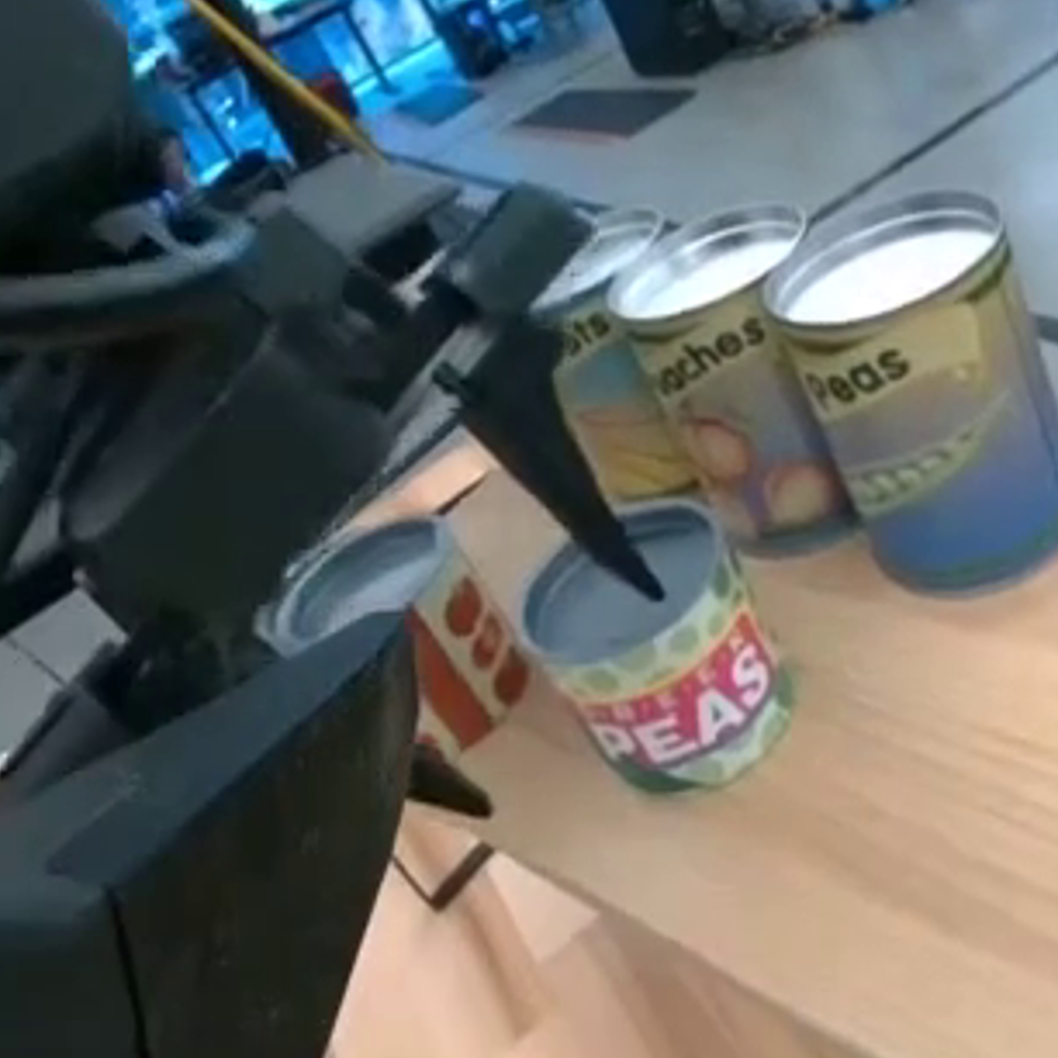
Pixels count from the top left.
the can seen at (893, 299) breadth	6 centimetres
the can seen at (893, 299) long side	12 centimetres
